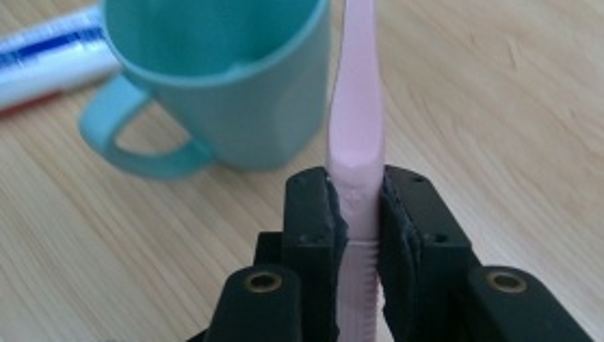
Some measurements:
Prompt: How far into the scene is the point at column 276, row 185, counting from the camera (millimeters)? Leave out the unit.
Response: 250

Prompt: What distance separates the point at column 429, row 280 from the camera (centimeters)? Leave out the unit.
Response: 7.5

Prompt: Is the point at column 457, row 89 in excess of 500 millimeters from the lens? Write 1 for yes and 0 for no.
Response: 0

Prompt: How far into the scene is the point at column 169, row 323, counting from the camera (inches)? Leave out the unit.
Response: 9.0

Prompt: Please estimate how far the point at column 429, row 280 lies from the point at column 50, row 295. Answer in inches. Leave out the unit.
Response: 9.0

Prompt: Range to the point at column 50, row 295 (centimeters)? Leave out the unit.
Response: 24.1

